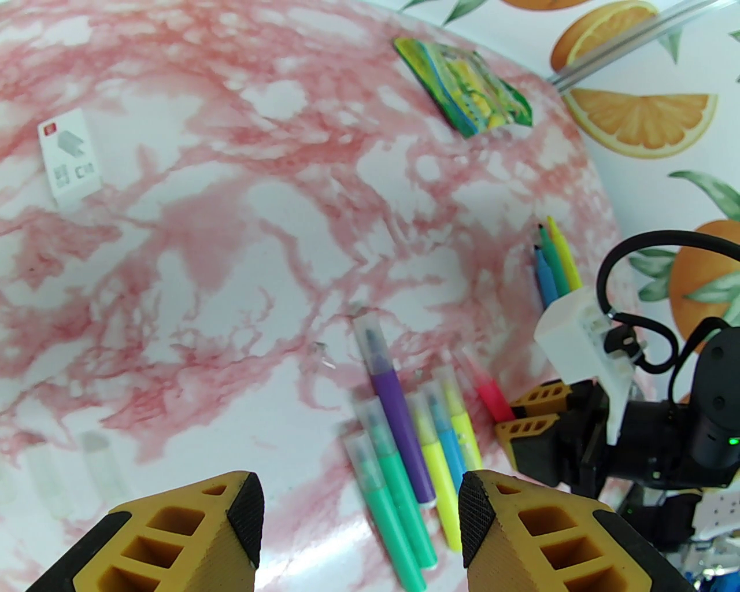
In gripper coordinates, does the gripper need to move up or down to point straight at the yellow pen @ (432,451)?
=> down
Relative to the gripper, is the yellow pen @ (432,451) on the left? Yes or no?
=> no
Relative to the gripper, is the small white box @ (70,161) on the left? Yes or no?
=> yes
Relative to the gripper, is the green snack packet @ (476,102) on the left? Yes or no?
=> no
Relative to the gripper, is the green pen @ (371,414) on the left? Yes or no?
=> no
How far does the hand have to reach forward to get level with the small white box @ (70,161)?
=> ~0.113 m
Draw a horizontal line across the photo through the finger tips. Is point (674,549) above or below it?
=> below
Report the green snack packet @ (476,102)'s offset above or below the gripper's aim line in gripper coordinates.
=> 0.101 m up
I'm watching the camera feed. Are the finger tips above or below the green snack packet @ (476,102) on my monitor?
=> below
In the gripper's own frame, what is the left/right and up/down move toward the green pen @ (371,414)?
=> 0.017 m right, then 0.079 m down
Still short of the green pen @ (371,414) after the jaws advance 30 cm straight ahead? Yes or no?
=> no
